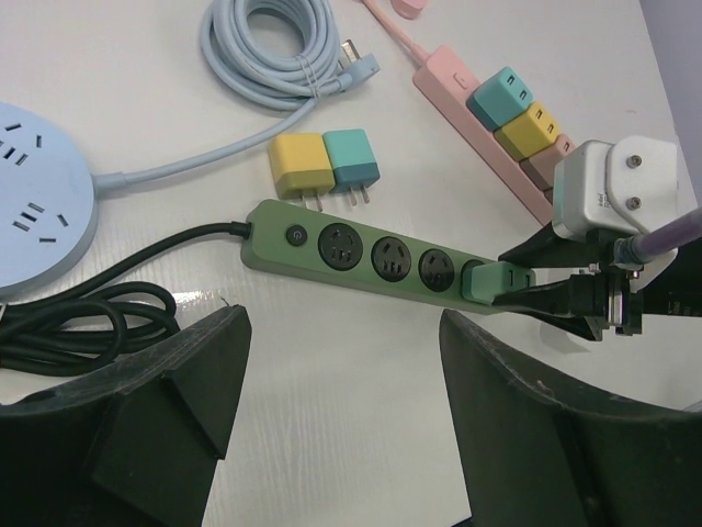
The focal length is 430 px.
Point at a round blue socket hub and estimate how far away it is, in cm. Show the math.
Location: (47, 191)
Endpoints: (48, 123), (48, 282)
Apparent size = 282 - 123 = 159 px
Actual size ≈ 9.3 cm
Depth = focal length * actual size / apparent size = 430 * 9.3 / 159 = 25.2 cm
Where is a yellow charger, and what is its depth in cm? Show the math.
Location: (530, 132)
Endpoints: (516, 118), (540, 149)
Apparent size = sqrt((540 - 516)^2 + (149 - 118)^2) = 39 px
Actual size ≈ 3.9 cm
Depth = focal length * actual size / apparent size = 430 * 3.9 / 39 = 43.0 cm
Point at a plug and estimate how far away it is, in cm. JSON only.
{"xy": [354, 165], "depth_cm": 34.5}
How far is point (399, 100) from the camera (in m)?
0.419
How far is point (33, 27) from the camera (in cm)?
28.0
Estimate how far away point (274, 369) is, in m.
0.309
